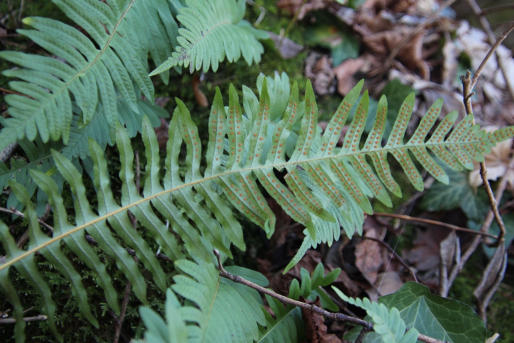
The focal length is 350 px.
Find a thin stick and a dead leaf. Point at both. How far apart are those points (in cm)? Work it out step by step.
Thin stick: pixel (434, 223), depth ≈ 25.5 cm
Dead leaf: pixel (369, 256), depth ≈ 23.6 cm
Gap across the image ≈ 5.6 cm
Depth gap = 25.5 − 23.6 = 1.9 cm
Total distance = √(gap across the image² + depth gap²) = √(5.6² + 1.9²) = 5.9 cm
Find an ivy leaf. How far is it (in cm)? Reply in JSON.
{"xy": [456, 196], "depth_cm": 26.2}
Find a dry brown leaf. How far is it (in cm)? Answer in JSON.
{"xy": [406, 51], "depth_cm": 32.3}
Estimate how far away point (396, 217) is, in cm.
25.8
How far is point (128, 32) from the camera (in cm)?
17.7
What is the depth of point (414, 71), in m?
0.326
